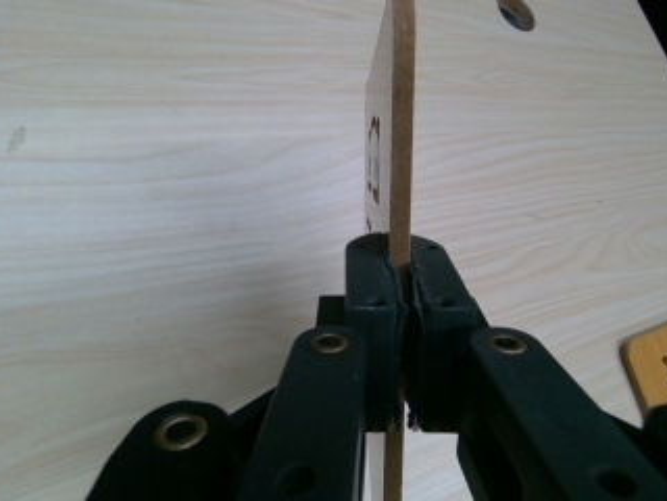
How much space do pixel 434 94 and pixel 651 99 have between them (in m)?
0.321

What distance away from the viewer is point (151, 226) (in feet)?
0.832

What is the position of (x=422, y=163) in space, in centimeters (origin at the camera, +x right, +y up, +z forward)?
(6.8, 6.6, 34.2)

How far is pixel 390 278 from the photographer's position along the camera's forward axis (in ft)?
0.303

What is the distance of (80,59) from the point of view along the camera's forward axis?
0.885 ft

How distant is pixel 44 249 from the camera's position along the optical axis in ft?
0.757

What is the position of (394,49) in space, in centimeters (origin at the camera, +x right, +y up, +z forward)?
(1.2, 3.8, 8.5)

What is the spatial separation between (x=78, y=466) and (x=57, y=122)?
0.178 meters

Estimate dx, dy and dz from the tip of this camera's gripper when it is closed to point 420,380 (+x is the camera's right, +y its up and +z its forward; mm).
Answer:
(1, -16, -31)

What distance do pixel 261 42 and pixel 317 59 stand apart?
0.042 m

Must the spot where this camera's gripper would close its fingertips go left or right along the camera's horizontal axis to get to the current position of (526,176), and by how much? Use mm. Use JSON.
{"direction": "right", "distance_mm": 152}

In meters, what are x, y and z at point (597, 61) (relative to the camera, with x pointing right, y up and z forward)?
(0.294, 0.210, 0.489)

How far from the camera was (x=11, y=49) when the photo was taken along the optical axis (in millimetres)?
257

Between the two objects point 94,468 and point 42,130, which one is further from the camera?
point 42,130

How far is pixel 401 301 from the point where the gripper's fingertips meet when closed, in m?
0.026

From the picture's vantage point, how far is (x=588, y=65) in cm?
48.0

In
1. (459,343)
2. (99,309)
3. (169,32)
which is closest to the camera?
(459,343)

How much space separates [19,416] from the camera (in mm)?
206

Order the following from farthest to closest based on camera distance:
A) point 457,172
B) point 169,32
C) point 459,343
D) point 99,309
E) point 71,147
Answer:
point 457,172, point 169,32, point 71,147, point 99,309, point 459,343

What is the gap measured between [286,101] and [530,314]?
237 millimetres

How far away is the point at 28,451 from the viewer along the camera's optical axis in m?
0.203

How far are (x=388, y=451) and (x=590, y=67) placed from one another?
0.531 m

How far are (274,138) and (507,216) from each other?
0.194 m

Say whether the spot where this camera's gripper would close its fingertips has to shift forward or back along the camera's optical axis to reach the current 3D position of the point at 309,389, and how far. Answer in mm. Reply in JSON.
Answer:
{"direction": "back", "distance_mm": 49}

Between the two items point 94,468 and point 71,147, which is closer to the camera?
point 94,468

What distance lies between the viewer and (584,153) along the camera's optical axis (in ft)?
1.397
